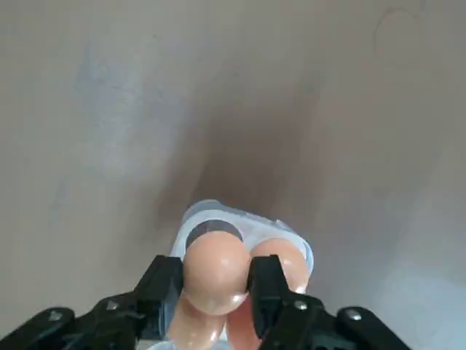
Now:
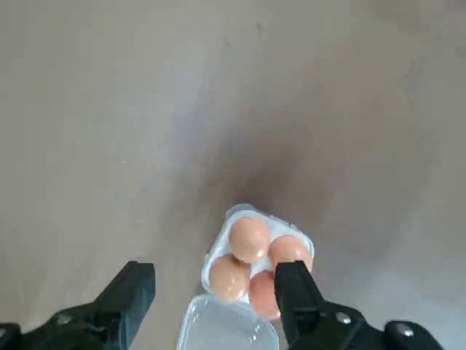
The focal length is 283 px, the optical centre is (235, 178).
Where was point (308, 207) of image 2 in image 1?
[297, 194]
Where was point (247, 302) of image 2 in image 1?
[227, 337]
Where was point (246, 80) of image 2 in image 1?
[187, 20]
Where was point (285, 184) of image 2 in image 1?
[262, 166]
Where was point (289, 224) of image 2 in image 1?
[274, 222]
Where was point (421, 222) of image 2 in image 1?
[443, 196]
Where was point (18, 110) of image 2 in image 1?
out of view
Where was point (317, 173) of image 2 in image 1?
[305, 146]
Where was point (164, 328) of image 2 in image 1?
out of view
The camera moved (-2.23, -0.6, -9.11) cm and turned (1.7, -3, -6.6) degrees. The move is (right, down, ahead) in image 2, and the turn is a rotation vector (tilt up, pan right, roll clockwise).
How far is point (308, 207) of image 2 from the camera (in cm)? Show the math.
Same point in image 1: (297, 194)
Lens distortion: small
Without the rotation = (297, 194) rotated by (-1.7, 3, 6.6) degrees = (310, 211)
Parallax in y = 211 - 207 = 4 px, too small to triangulate
Depth by eye ~ 32.2 cm
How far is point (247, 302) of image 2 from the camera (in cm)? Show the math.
Same point in image 1: (227, 337)
Lens distortion: small
Without the rotation = (227, 337) rotated by (-1.7, 3, 6.6) degrees = (223, 347)
Parallax in y = 347 - 302 = 45 px
Pixels from centre = 347 - 178 = 169 px
Depth = (focal length * move down - pixels from centre * move ahead) / parallax = (283 * (-0.6) - 169 * (-9.11)) / 45 = (-169.8 - (-1539.59)) / 45 = 1369.79 / 45 = 30.4 cm
